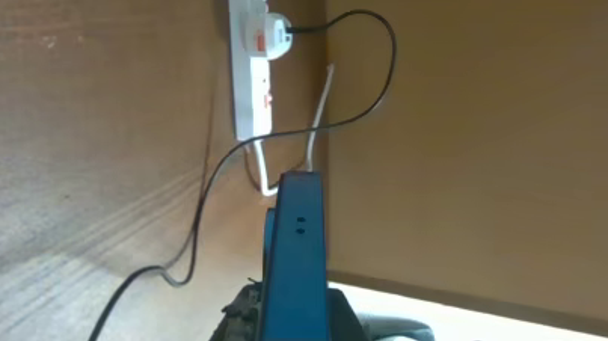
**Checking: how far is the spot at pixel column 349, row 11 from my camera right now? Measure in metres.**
approx. 0.889 meters

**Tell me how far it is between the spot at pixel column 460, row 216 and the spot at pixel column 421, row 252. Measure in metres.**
approx. 0.113 meters

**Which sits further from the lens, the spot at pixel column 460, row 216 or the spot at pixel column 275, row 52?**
the spot at pixel column 460, row 216

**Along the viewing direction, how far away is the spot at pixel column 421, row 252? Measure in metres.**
approx. 0.992 meters

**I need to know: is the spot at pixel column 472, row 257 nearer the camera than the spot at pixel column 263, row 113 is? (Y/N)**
N

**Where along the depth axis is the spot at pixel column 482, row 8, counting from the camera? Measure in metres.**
approx. 0.810 meters

